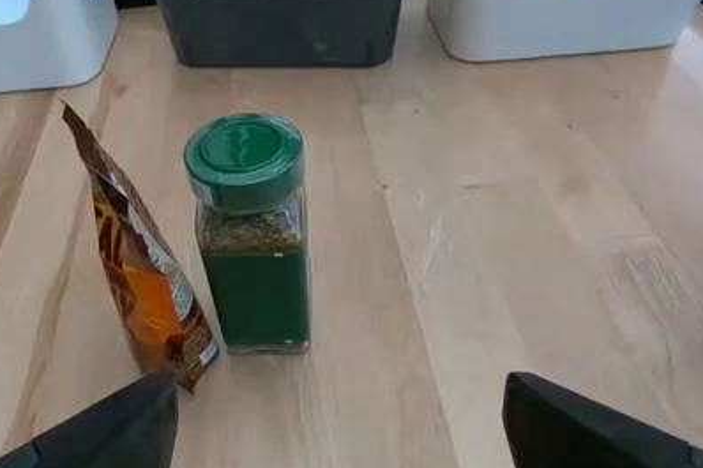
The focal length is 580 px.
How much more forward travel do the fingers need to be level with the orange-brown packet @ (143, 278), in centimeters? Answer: roughly 10.4cm
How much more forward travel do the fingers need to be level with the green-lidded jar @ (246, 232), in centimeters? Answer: roughly 11.8cm
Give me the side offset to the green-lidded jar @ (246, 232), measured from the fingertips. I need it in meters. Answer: left: 0.027m
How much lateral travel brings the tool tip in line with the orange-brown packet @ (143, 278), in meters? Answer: left: 0.064m
